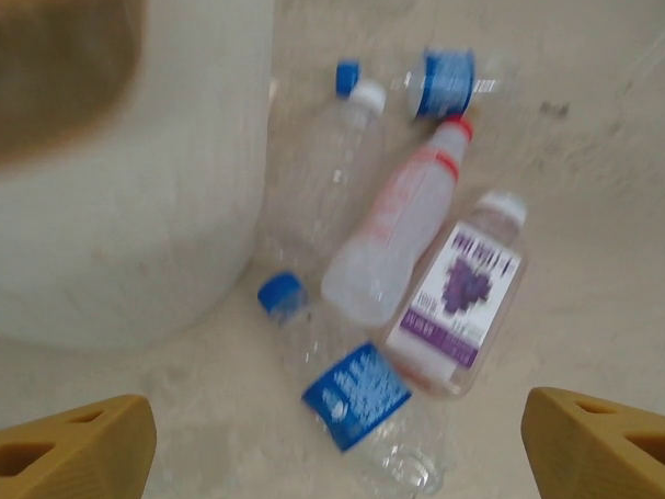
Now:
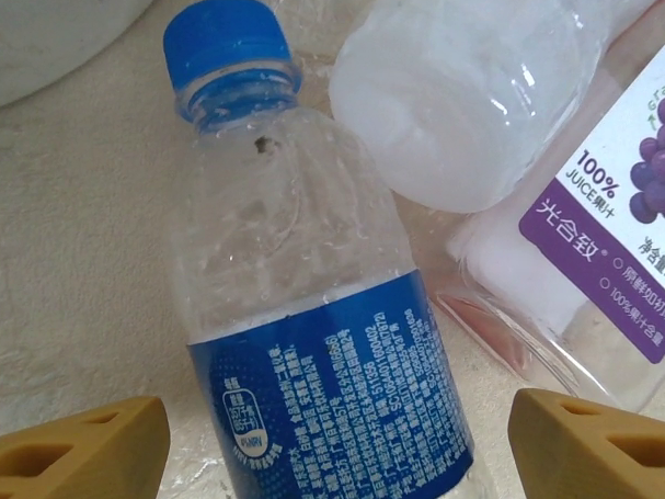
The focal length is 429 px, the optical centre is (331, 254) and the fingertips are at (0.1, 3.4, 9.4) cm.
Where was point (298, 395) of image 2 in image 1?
[346, 387]
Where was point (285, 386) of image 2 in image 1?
[341, 386]
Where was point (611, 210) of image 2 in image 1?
[437, 312]
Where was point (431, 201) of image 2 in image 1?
[367, 322]
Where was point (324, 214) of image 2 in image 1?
[336, 332]
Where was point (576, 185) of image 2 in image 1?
[420, 305]
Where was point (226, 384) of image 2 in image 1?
[322, 392]
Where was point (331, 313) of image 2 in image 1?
[347, 359]
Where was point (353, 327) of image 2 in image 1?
[355, 362]
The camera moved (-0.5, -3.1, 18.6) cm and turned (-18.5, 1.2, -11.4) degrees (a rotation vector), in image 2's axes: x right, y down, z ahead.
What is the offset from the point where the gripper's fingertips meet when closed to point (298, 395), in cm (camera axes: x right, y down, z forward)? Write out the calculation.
Same point in image 1: (346, 387)
Lens distortion: small
Corrected for the turn = (346, 387) rotated by (18.5, -1.2, 11.4) degrees = (325, 245)
Parallax in y = 245 - 395 = -150 px
Pixels from centre = 245 - 254 = -9 px
Depth = (focal length * move down - pixels from centre * move ahead) / parallax = (429 * (-3.1) - (-9) * 18.6) / (-150) = (-1329.9 - (-167.4)) / (-150) = -1162.5 / (-150) = 7.8 cm
Right of the camera = (x - centre x) * depth / focal length = (298 - 331) * 7.8 / 429 = -0.6 cm
Down from the camera = (y - centre y) * depth / focal length = (395 - 254) * 7.8 / 429 = 2.6 cm
From the fingertips = (right, down, depth) - fingertips = (-0.6, 2.6, 7.8) - (0.1, 3.4, 9.4) = (-0.7, -0.8, -1.6) cm
Would closing now pinch that exact spot? maybe
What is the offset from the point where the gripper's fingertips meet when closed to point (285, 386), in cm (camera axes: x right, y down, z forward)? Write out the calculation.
Same point in image 1: (341, 386)
Lens distortion: small
Corrected for the turn = (341, 386) rotated by (18.5, -1.2, 11.4) degrees = (320, 243)
Parallax in y = 243 - 386 = -143 px
Pixels from centre = 243 - 254 = -11 px
Depth = (focal length * move down - pixels from centre * move ahead) / parallax = (429 * (-3.1) - (-11) * 18.6) / (-143) = (-1329.9 - (-204.6)) / (-143) = -1125.3 / (-143) = 7.9 cm
Right of the camera = (x - centre x) * depth / focal length = (285 - 331) * 7.9 / 429 = -0.8 cm
Down from the camera = (y - centre y) * depth / focal length = (386 - 254) * 7.9 / 429 = 2.4 cm
From the fingertips = (right, down, depth) - fingertips = (-0.8, 2.4, 7.9) - (0.1, 3.4, 9.4) = (-0.9, -1.0, -1.5) cm
Would closing now pinch that exact spot? maybe
